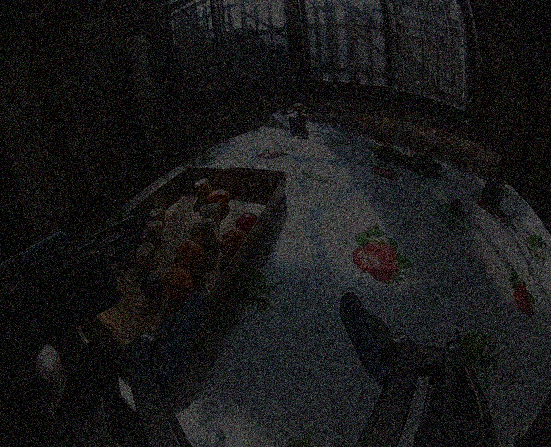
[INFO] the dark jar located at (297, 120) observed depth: 24.2 inches
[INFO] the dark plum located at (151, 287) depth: 7.2 inches
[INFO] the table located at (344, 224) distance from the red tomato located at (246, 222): 4.9 inches
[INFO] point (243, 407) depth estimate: 4.6 inches
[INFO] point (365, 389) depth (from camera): 4.6 inches
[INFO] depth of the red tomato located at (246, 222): 9.5 inches
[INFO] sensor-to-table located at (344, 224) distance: 10.3 inches
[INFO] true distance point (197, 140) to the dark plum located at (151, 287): 71.7 inches
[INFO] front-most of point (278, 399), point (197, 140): Point (278, 399)
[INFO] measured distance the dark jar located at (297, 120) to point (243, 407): 28.3 inches
